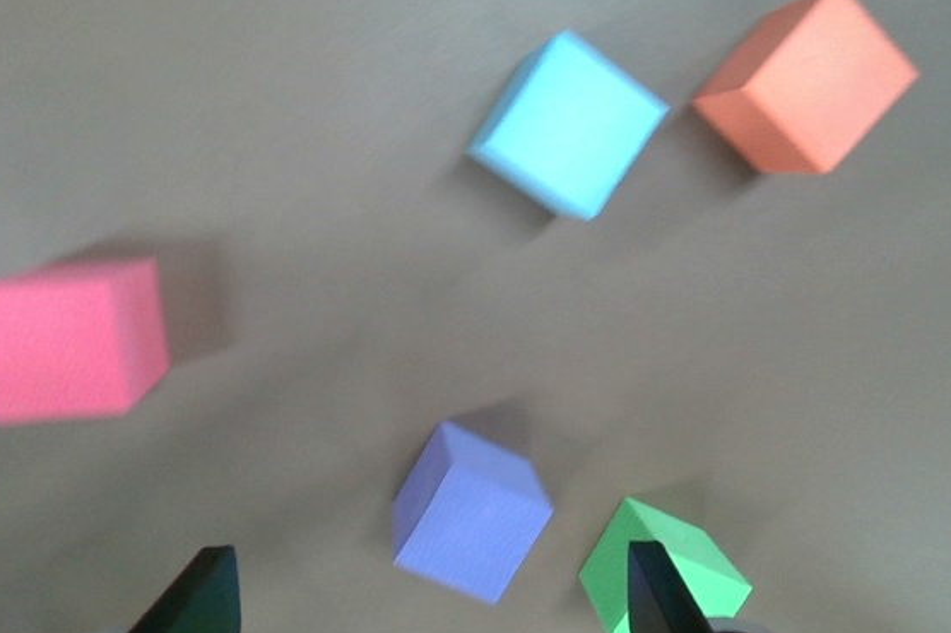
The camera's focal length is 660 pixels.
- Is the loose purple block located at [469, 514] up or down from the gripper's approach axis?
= down
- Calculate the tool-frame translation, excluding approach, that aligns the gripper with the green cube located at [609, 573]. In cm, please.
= right 9.1, down 11.8
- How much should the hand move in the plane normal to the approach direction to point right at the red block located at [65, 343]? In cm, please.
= left 16.7, up 3.3
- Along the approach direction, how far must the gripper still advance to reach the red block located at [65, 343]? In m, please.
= 0.128
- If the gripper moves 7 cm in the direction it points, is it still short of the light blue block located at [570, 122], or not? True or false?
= true
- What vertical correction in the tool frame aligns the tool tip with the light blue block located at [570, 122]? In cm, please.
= up 12.9
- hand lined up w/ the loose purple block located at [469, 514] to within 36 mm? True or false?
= false
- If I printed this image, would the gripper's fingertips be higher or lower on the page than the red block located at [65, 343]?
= lower
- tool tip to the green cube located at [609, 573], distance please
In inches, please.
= 10.2
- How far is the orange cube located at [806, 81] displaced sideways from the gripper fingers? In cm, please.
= right 16.5
